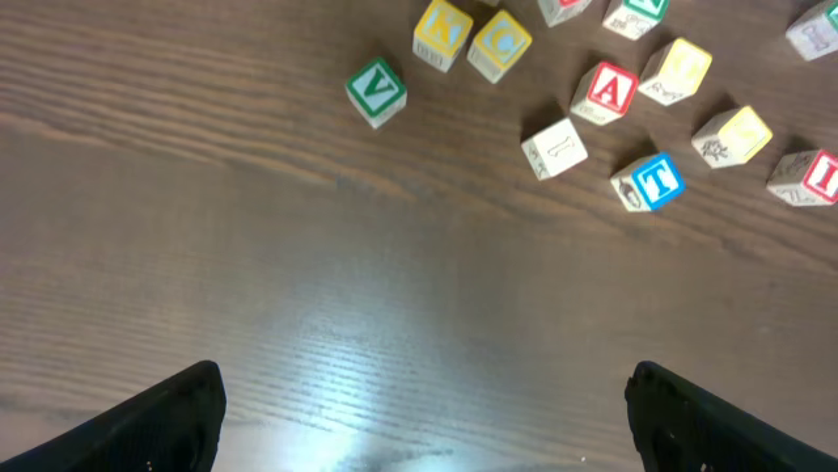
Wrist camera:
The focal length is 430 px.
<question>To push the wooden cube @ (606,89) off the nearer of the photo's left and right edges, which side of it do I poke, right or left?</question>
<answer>left</answer>
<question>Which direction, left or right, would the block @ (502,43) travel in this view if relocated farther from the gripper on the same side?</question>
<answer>right</answer>
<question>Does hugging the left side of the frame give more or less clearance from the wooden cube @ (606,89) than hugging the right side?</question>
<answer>more</answer>
